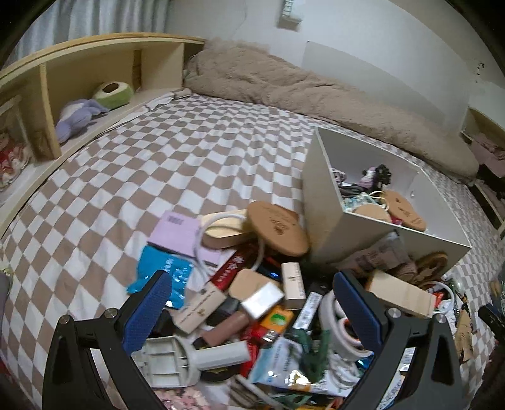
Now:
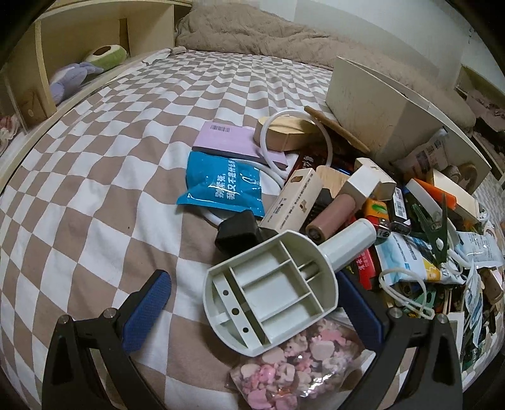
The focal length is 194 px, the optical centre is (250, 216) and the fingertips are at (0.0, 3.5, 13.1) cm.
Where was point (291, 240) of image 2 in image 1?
[178, 341]
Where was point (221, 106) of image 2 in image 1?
[187, 188]
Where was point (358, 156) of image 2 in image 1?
[286, 260]
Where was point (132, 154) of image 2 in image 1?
[107, 236]
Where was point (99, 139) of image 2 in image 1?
[88, 208]
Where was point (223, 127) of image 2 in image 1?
[178, 219]
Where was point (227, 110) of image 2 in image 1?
[191, 193]
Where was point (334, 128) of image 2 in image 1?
[264, 239]
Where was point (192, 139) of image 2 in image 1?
[151, 229]
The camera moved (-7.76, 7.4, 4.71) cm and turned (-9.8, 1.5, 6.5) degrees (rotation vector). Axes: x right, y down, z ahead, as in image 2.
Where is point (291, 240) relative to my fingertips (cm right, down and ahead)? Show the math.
Same point in image 1: (178, 341)
Lens distortion: too large to triangulate
Estimated depth ≈ 9.8 cm
Right of the camera = (x - centre x) * depth / focal length = (291 - 250) * 9.8 / 194 = 2.1 cm
Down from the camera = (y - centre y) * depth / focal length = (240 - 216) * 9.8 / 194 = 1.2 cm
Offset = (right, down, depth) - fingertips = (2.1, 1.2, 9.8) - (0.0, 3.5, 13.1) = (2.1, -2.3, -3.3) cm
Would closing now pinch that exact spot? no
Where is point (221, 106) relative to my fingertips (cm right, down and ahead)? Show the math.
Same point in image 1: (187, 188)
Lens distortion: too large to triangulate
Estimated depth ≈ 25.5 cm
Right of the camera ≈ -4.4 cm
Down from the camera ≈ -16.4 cm
Offset = (right, down, depth) - fingertips = (-4.4, -16.4, 25.5) - (0.0, 3.5, 13.1) = (-4.4, -19.9, 12.4) cm
Would closing now pinch that exact spot? no
